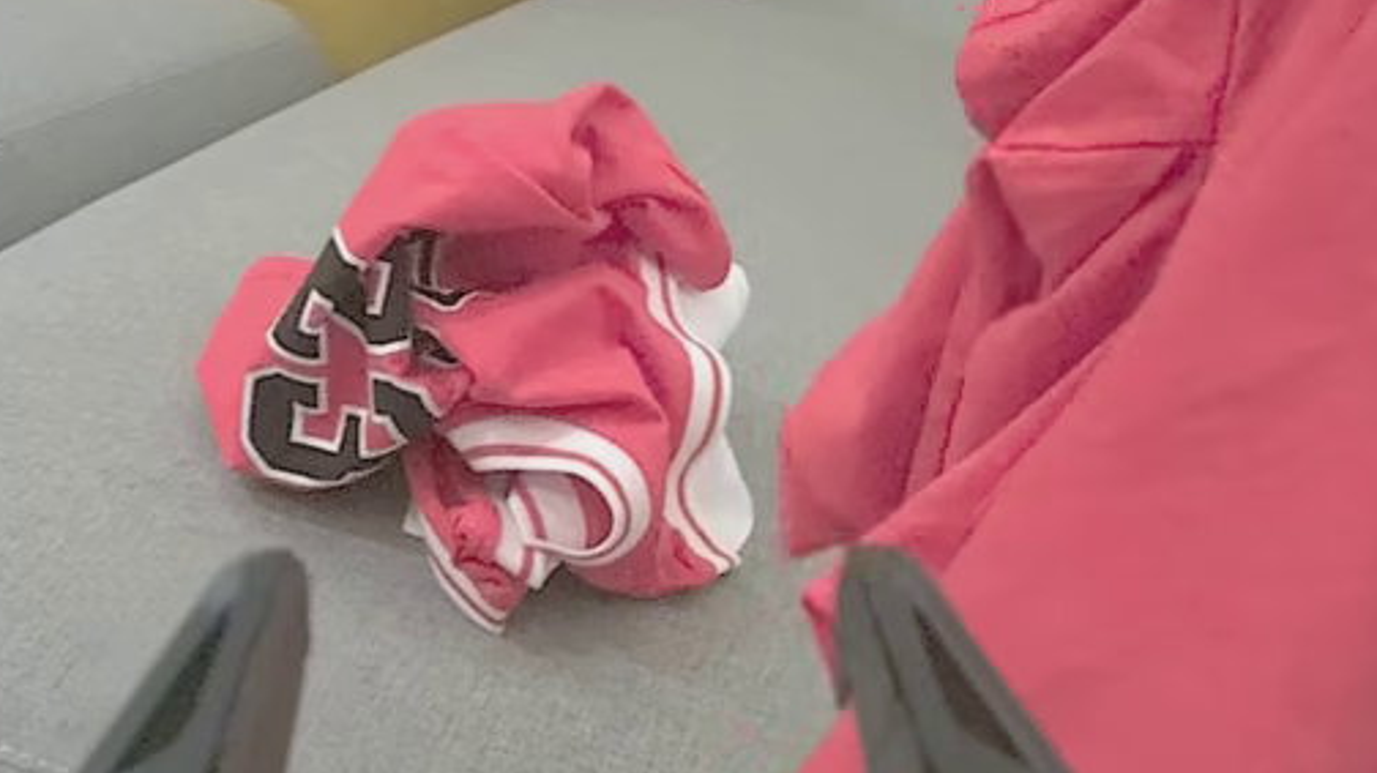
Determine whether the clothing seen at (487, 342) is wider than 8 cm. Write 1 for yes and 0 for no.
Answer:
1
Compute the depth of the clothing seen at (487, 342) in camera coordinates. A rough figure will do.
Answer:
40 cm.
